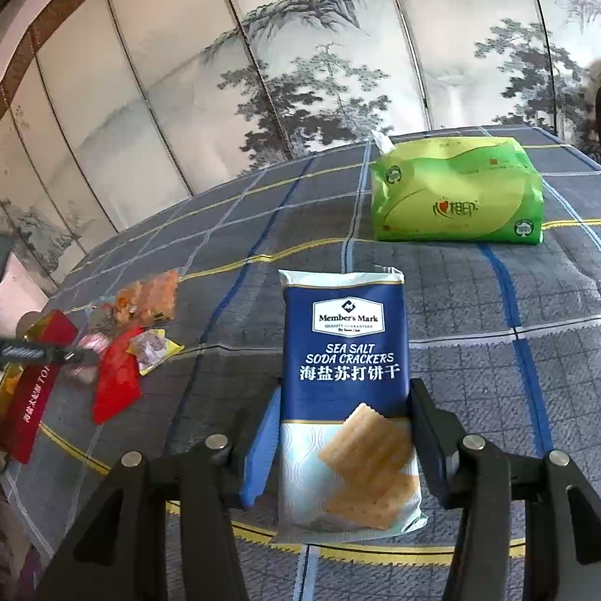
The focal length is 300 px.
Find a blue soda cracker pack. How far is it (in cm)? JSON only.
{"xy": [348, 474], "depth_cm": 9.1}
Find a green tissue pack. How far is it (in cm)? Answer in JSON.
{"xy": [440, 188], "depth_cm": 18.7}
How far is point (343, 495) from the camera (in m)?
0.09
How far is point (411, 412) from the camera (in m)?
0.10
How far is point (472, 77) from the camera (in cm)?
70.3
